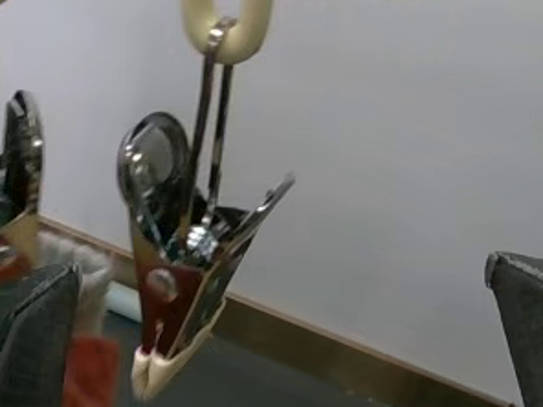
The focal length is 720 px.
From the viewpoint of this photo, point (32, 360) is 8.1 centimeters away.
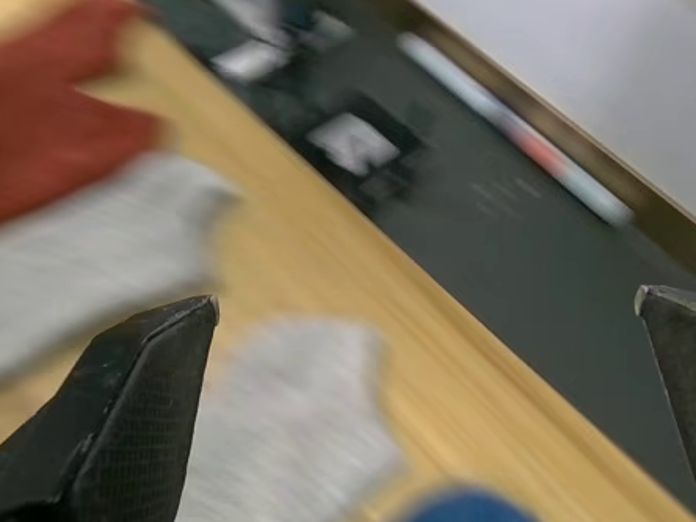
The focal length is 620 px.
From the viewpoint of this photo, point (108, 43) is 45.6 centimeters away.
